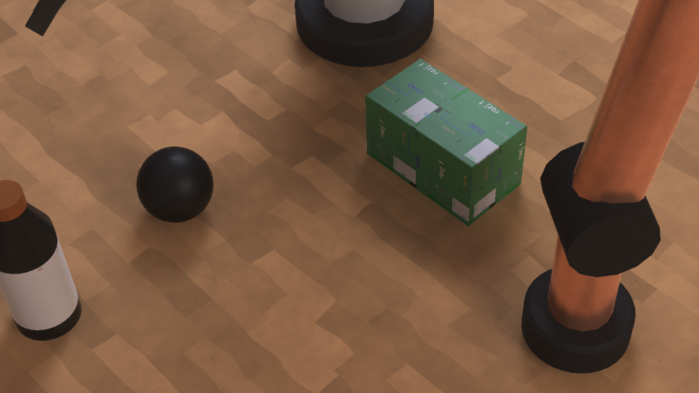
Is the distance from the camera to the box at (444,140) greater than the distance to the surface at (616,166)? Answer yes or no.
yes
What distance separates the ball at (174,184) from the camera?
943 millimeters
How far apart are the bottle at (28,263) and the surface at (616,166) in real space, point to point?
437 millimeters
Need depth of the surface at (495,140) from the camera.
940 millimeters
